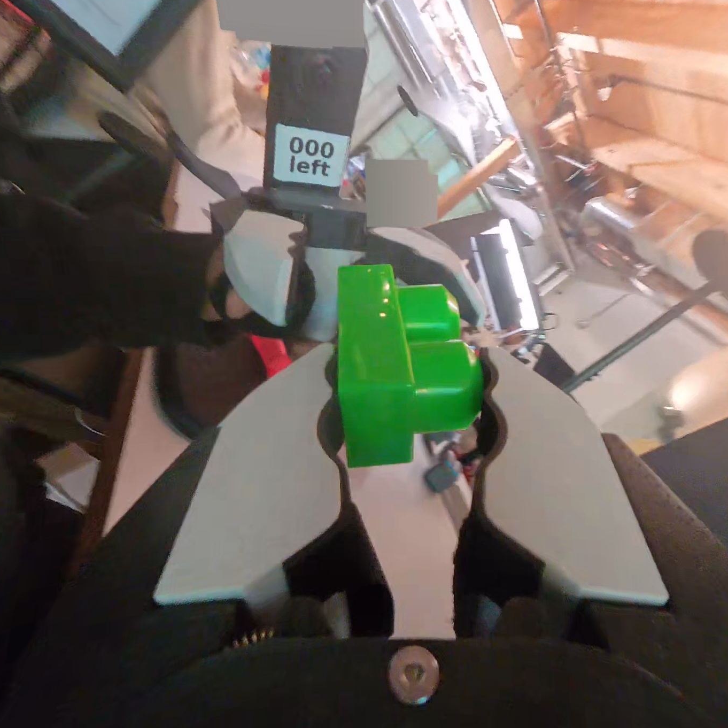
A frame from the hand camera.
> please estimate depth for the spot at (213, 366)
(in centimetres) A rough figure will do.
Close to 44 centimetres.
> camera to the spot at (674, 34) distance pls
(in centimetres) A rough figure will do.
It's 279 centimetres away.
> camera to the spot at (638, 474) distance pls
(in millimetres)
Somewhere near 76 millimetres.
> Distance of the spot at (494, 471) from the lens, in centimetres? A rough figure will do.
It's roughly 8 centimetres from the lens.
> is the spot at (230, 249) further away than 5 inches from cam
yes
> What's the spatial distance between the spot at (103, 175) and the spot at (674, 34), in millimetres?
3747 millimetres or so.
